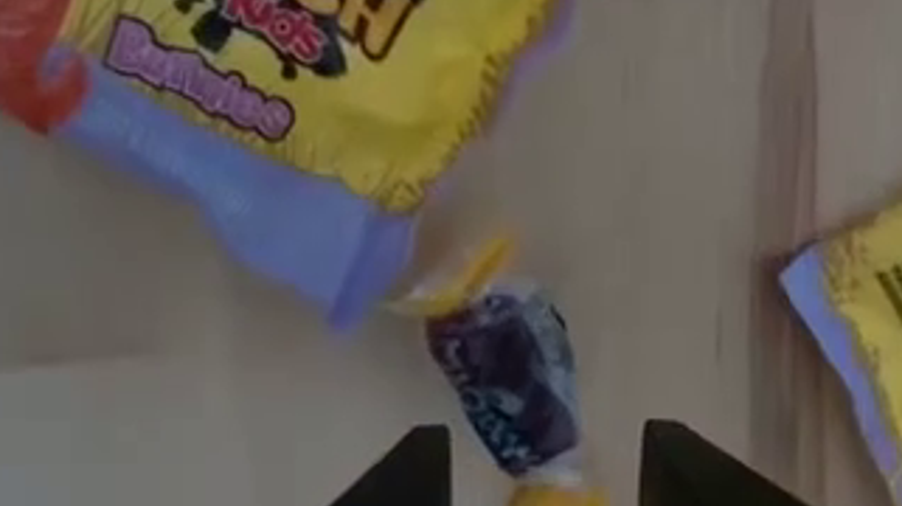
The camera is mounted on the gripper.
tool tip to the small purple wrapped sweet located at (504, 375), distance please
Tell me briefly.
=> roughly 2.7 centimeters
